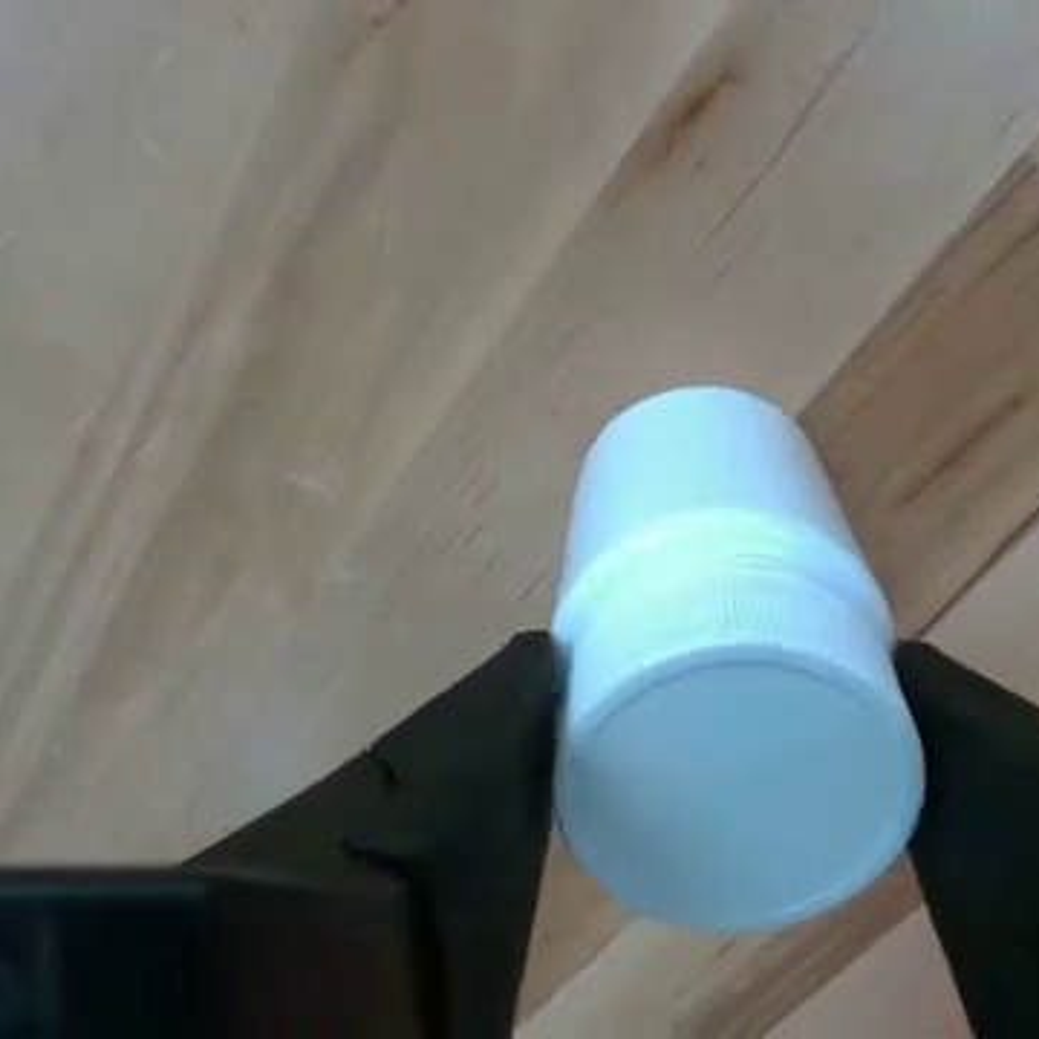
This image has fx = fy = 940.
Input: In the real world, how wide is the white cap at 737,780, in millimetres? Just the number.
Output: 31
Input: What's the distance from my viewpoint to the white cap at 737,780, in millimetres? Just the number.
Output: 87
